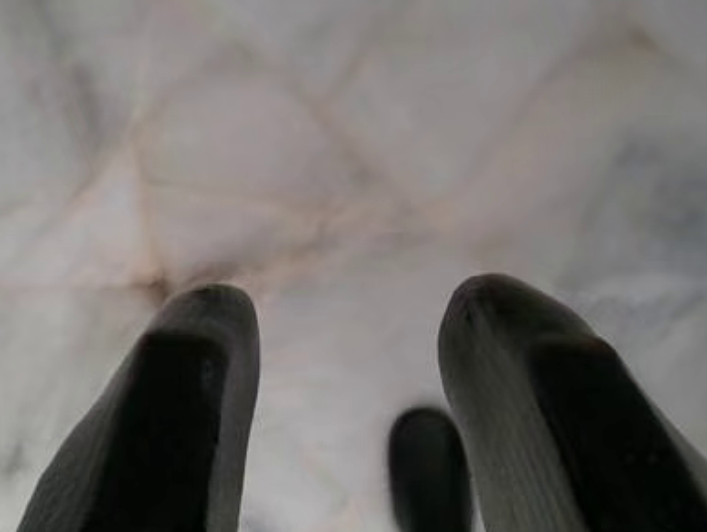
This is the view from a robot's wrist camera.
[request] Tell me the distance between the camera and point (508,97). Tell me briefly.
[reply] 689 millimetres, roughly.
[request] Find the depth of point (284,443). Tell me briefly.
[reply] It's 677 millimetres away.
[request] Can you tell how far point (313,258) is from the camera? Tell me briefly.
[reply] Point (313,258) sits about 688 millimetres away.
[request] Could you tell me how far apart point (284,443) and point (508,97) really are? Tell me briefly.
[reply] Roughly 375 millimetres.
